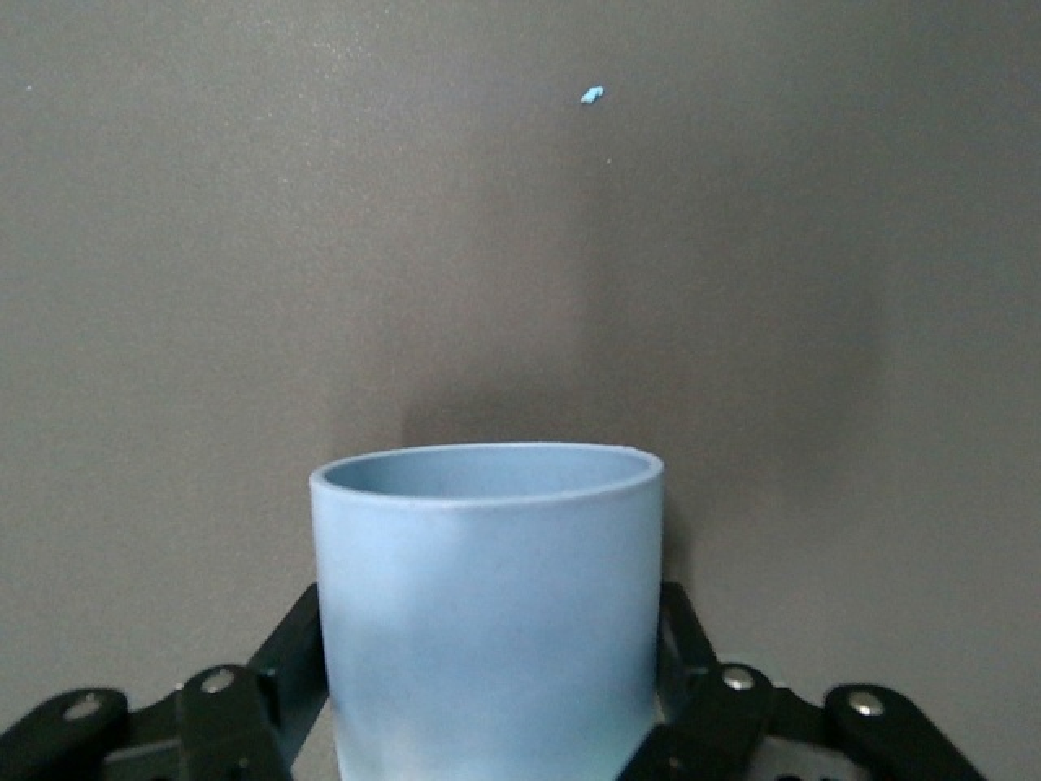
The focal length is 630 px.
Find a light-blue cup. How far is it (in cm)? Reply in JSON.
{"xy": [490, 573], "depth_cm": 10.8}
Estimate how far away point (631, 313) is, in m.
0.19
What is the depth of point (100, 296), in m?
0.18
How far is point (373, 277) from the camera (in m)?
0.18
